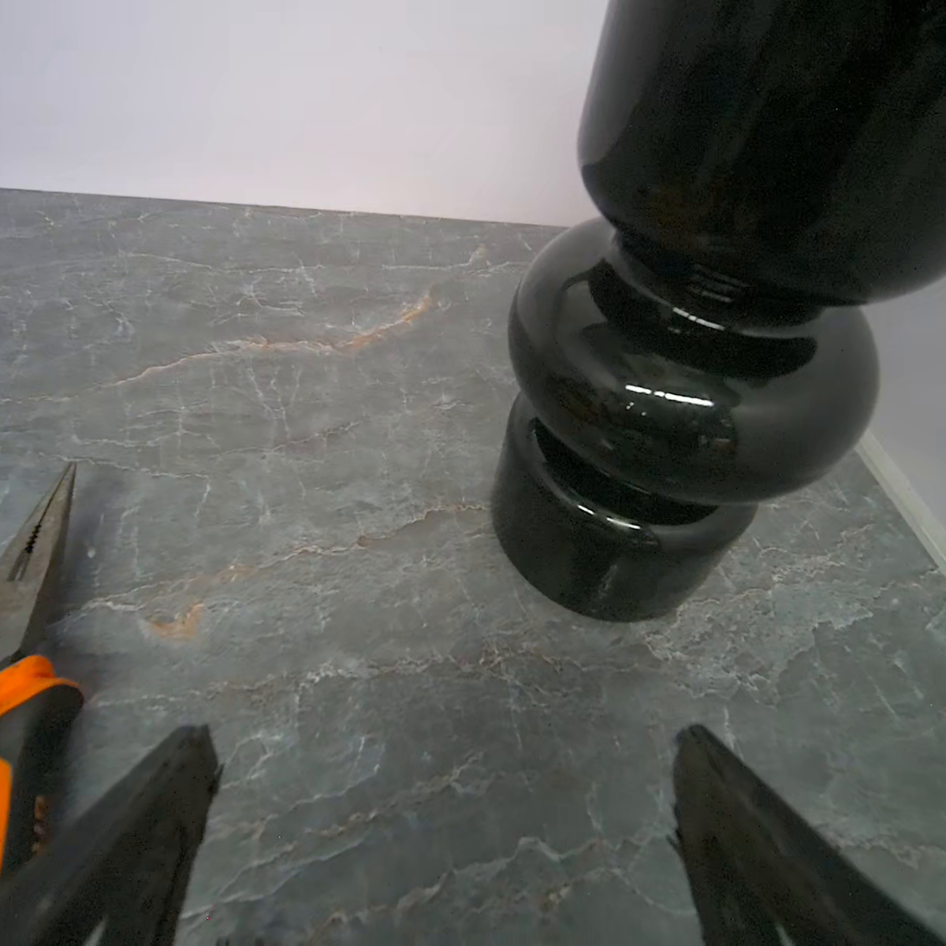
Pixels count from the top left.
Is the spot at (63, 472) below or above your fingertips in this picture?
Above

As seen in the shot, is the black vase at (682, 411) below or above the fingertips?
Above

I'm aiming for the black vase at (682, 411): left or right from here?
Right

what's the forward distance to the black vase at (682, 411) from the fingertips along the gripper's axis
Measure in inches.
2.1 in

